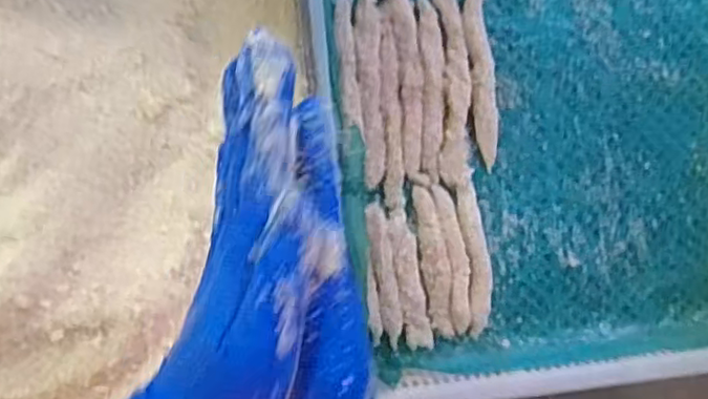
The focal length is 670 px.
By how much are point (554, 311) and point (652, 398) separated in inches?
50.53

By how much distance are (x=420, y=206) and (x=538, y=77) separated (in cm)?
14.3

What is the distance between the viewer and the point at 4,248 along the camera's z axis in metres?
0.469

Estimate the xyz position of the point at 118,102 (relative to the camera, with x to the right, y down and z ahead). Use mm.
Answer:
(-180, -74, 509)

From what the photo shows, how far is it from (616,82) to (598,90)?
0.017 m

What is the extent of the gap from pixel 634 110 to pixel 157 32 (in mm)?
390

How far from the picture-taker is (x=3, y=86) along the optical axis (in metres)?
0.489

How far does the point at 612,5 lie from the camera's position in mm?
548

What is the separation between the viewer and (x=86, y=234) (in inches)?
19.57

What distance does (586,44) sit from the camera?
546mm

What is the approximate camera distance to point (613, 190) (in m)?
0.561

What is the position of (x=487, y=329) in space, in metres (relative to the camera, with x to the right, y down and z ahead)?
(0.111, 0.108, 0.555)

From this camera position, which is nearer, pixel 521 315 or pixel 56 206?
pixel 56 206

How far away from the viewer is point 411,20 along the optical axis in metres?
0.524

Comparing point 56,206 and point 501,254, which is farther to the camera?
point 501,254

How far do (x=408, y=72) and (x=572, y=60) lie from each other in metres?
0.138

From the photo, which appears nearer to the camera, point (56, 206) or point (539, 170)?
point (56, 206)

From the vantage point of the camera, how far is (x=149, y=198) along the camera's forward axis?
51.3 centimetres

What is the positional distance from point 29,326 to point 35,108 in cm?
15.8

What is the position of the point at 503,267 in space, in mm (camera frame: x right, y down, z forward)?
(124, 56, 554)

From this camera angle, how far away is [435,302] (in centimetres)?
54.1
